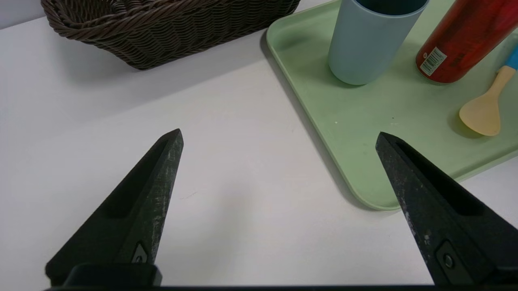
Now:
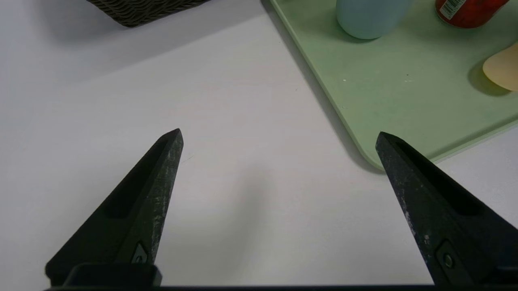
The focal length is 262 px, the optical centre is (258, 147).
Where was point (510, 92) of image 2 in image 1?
[483, 136]
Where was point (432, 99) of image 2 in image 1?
[416, 141]
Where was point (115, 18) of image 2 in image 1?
[128, 63]
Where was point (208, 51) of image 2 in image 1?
[212, 94]
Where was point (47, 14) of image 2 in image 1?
[66, 57]
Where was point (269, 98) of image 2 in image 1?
[267, 138]
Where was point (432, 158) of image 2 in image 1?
hidden
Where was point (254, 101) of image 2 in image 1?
[253, 141]
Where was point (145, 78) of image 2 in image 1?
[153, 117]
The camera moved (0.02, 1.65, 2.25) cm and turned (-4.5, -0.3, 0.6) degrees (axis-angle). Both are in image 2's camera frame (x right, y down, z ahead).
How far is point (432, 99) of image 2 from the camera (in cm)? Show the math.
In image 1: (416, 141)
Lens distortion: small
Corrected for the turn = (416, 141) rotated by (4.5, 0.3, -0.6) degrees = (419, 119)
Shift in y = 119 - 99 = 20 px
Pixels from centre = 119 - 147 = -28 px
Depth = (focal length × move down - pixels from centre × move ahead) / shift = (262 × 1.65 - (-28) × 2.25) / 20 = (432.3 - (-63)) / 20 = 495.3 / 20 = 24.8 cm
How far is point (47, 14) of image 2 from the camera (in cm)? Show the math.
In image 1: (66, 57)
Lens distortion: small
Corrected for the turn = (66, 57) rotated by (4.5, 0.3, -0.6) degrees = (61, 36)
Shift in y = 36 - 14 = 22 px
Pixels from centre = 36 - 147 = -111 px
Depth = (focal length × move down - pixels from centre × move ahead) / shift = (262 × 1.65 - (-111) × 2.25) / 22 = (432.3 - (-249.75)) / 22 = 682.05 / 22 = 31.0 cm
